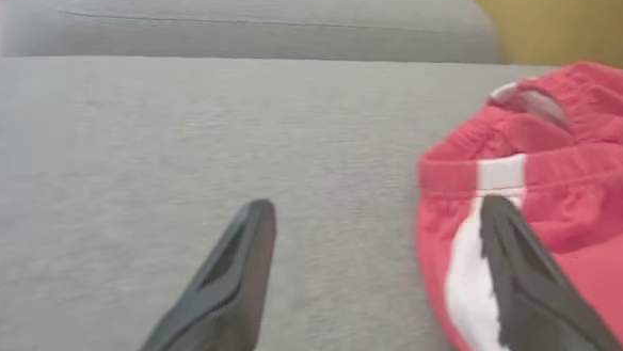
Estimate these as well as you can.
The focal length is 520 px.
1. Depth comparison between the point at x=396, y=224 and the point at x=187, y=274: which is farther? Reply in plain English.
The point at x=396, y=224, I'd say.
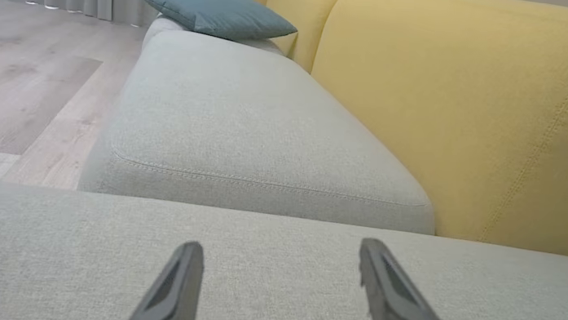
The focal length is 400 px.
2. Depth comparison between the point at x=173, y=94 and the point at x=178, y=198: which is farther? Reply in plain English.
The point at x=173, y=94, I'd say.
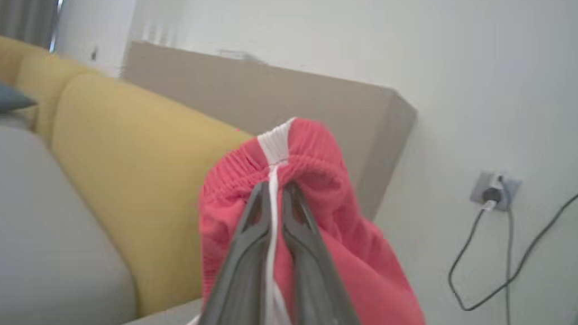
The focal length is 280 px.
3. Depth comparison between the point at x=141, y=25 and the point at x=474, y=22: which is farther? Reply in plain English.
The point at x=141, y=25, I'd say.
